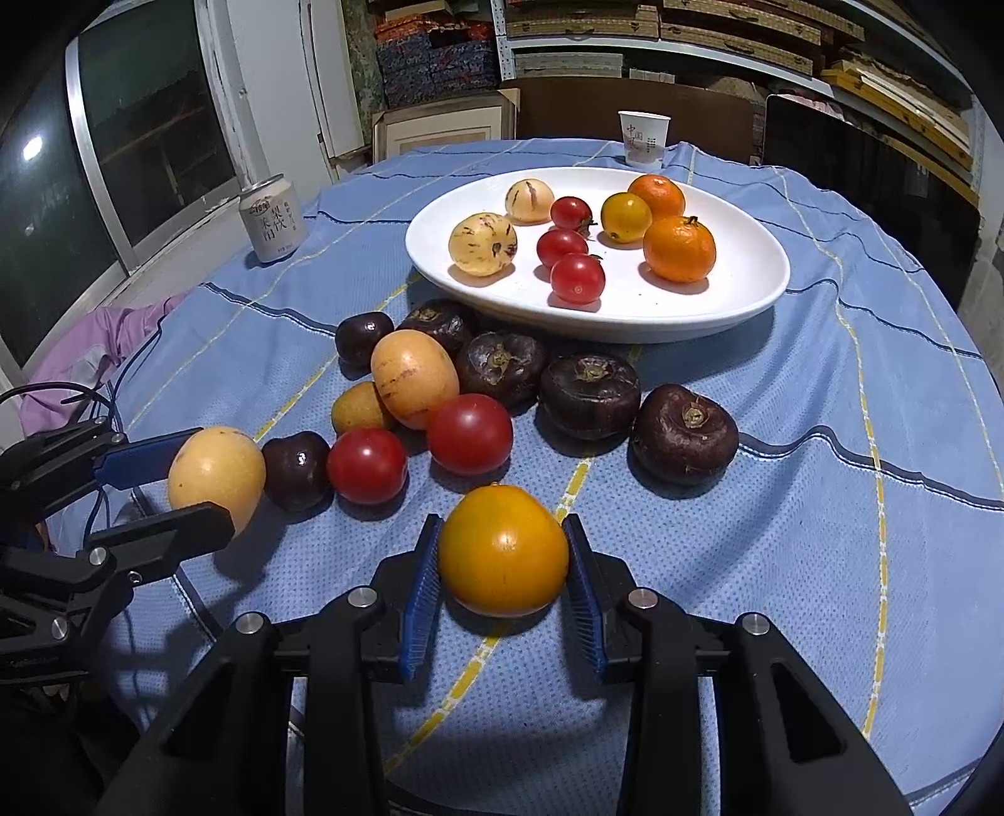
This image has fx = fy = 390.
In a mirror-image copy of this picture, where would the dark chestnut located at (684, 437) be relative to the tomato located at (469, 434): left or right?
left
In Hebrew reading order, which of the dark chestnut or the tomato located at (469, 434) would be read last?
the tomato
